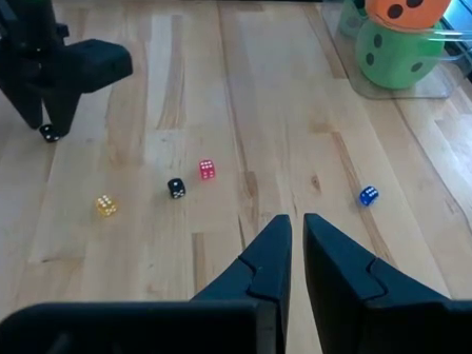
Which side of the yellow die at [105, 204], right or left in the camera view, faces away from the blue die at [370, 193]? Answer in JSON.
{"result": "left"}

I want a half-size crop that excludes the blue die at [370, 193]. Which half do I discard, left or right? Answer in JSON.
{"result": "right"}

If you read the photo like a line of English text, does the orange die at [405, 7] come before or after the middle? Answer in JSON.
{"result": "after"}

